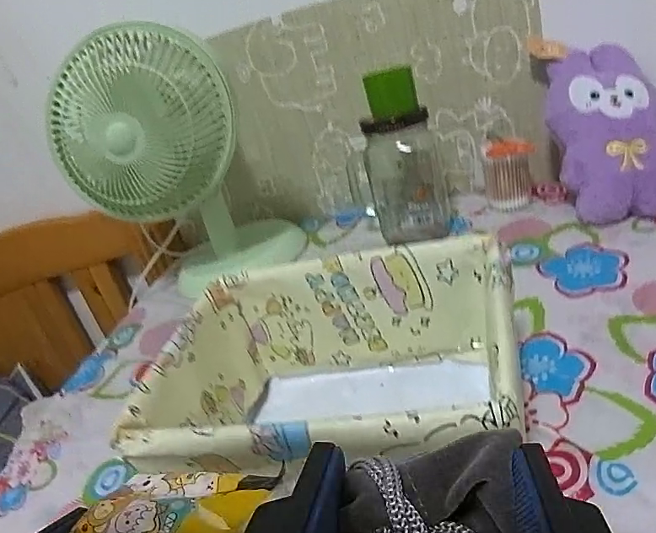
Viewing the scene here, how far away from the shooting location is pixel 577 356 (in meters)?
0.325

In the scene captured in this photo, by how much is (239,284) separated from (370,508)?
0.269 m

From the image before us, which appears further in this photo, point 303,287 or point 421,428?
point 303,287

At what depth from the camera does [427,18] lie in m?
0.577

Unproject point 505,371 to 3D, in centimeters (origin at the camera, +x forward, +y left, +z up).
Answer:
(19.5, -7.0, -4.1)

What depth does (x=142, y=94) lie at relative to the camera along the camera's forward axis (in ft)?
1.492

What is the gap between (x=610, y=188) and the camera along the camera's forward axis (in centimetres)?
46.6

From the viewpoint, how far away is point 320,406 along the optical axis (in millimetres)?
347

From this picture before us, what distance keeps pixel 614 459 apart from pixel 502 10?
0.523 m

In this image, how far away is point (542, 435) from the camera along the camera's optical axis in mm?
275

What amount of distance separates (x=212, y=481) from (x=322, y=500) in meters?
0.072

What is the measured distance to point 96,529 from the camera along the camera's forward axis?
0.473ft

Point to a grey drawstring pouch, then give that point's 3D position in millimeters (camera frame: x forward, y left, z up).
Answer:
[430,500], at (102, -21, -50)

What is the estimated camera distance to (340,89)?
0.644 m

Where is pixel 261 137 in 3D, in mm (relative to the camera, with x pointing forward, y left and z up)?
(696, 94, 177)

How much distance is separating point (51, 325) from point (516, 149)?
2.890 ft

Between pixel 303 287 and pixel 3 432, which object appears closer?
pixel 303 287

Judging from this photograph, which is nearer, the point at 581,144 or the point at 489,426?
the point at 489,426
